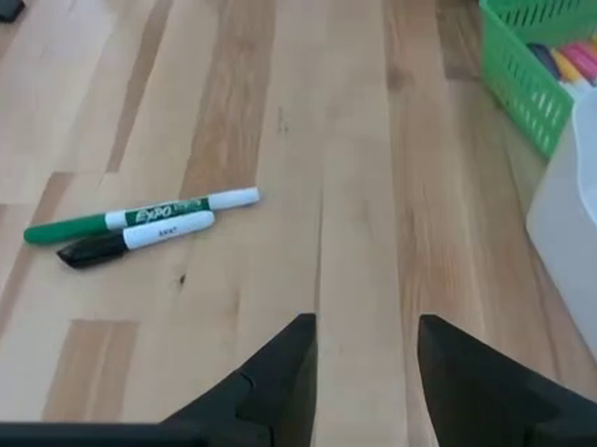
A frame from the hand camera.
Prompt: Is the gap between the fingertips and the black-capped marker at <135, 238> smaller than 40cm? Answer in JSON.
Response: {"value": true}

